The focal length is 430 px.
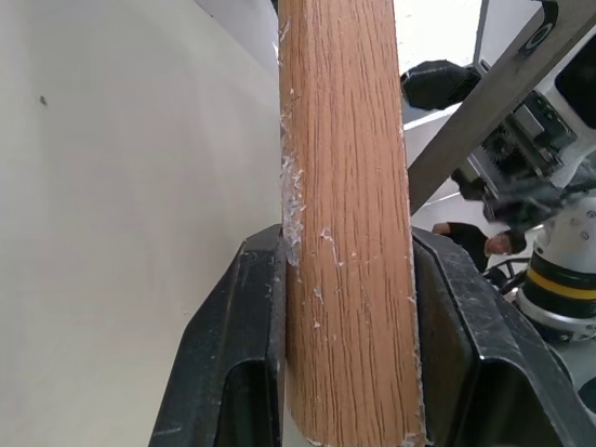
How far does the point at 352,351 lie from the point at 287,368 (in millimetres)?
14

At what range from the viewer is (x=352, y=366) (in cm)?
7.5

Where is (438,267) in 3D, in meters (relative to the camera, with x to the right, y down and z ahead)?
(0.025, 0.008, 0.076)

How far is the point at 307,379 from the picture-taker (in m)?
0.08

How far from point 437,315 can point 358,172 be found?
0.03 m

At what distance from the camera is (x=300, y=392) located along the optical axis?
0.257 feet

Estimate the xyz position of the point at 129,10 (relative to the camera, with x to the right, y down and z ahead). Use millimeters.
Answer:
(-98, -124, 246)

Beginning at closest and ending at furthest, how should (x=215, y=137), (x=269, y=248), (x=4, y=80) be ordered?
(x=269, y=248)
(x=4, y=80)
(x=215, y=137)

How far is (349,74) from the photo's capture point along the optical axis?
0.09 metres

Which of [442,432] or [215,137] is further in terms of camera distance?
[215,137]

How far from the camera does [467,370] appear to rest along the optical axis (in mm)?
58

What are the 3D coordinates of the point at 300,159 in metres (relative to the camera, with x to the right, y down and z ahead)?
(0.000, -0.013, 0.086)

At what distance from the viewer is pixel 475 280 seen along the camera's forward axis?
0.234 feet

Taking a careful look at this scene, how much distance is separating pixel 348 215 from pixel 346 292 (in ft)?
0.05

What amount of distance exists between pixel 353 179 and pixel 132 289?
12.6 cm

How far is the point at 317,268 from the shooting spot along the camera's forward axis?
0.08m

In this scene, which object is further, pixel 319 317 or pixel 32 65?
pixel 32 65

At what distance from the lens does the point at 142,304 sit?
6.95 inches

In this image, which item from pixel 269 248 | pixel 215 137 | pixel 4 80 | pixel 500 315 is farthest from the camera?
pixel 215 137

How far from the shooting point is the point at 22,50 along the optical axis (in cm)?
16.4

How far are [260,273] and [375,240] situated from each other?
2.2 centimetres

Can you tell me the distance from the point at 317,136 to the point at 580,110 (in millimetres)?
173

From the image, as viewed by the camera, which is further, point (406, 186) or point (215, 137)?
point (215, 137)
